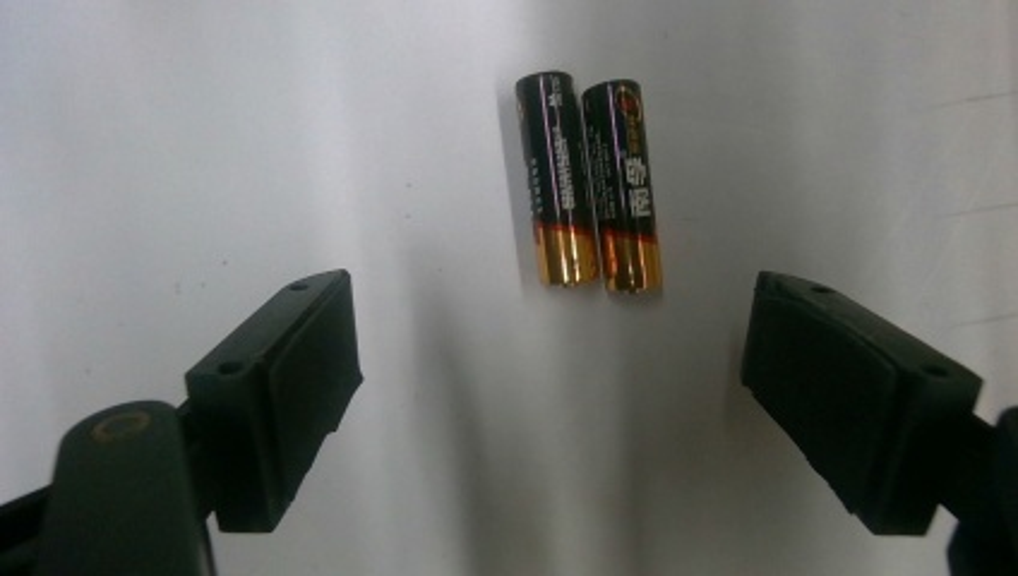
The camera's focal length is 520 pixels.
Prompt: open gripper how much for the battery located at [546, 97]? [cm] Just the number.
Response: 1.3

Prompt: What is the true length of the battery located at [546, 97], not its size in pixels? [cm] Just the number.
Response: 4.8

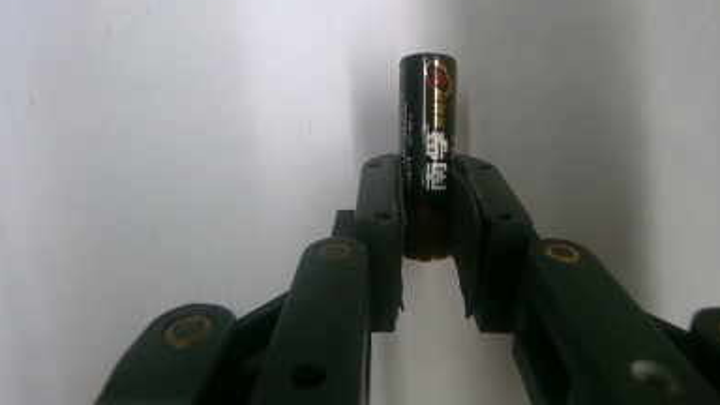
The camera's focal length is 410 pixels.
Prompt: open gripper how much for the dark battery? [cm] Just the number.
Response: 1.1

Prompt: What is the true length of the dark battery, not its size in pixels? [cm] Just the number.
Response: 4.2

